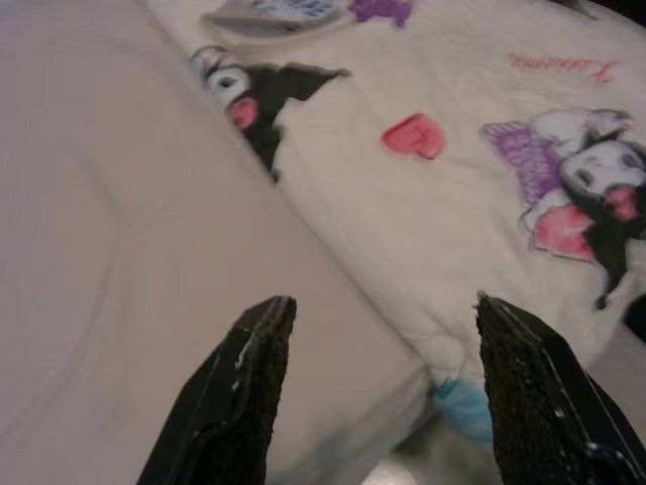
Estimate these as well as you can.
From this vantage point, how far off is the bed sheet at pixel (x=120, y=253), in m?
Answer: 0.457
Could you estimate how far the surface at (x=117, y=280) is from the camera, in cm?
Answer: 44.1
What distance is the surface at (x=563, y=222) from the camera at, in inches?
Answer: 17.5
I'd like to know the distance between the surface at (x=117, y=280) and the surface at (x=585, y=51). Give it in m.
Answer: 0.711
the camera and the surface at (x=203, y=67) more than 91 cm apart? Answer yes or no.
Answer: No
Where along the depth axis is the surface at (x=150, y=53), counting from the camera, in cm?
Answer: 62.0
